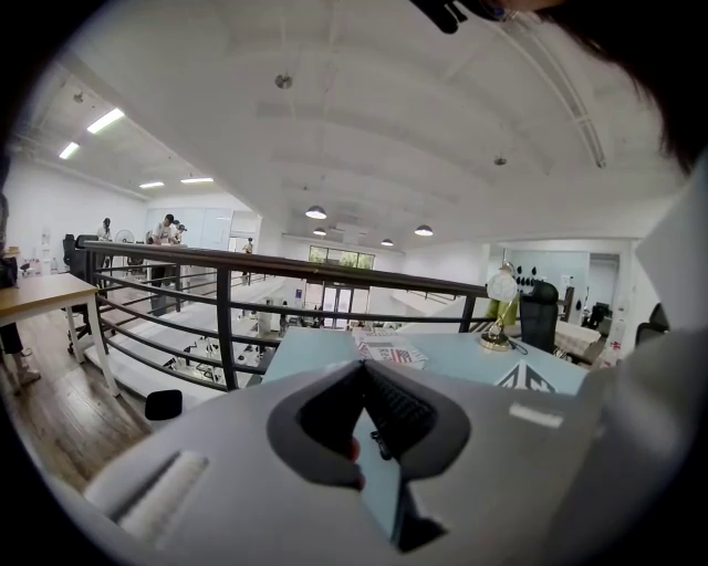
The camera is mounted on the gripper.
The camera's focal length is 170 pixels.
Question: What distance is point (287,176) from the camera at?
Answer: 411.0cm

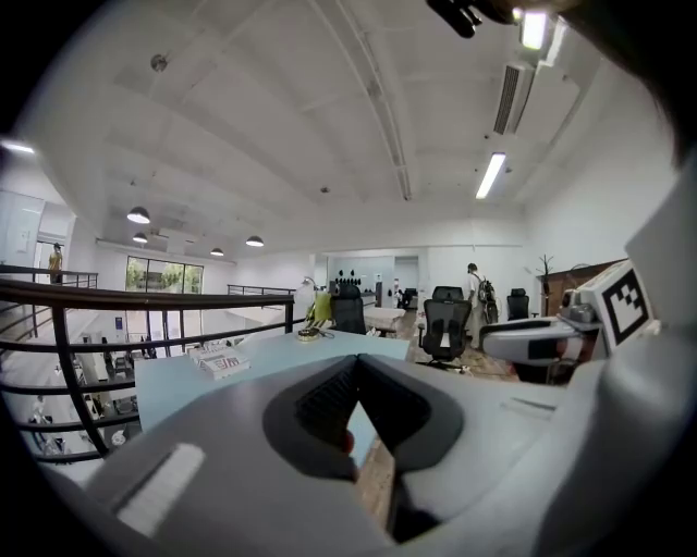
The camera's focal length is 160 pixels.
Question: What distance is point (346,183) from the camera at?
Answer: 360.4cm

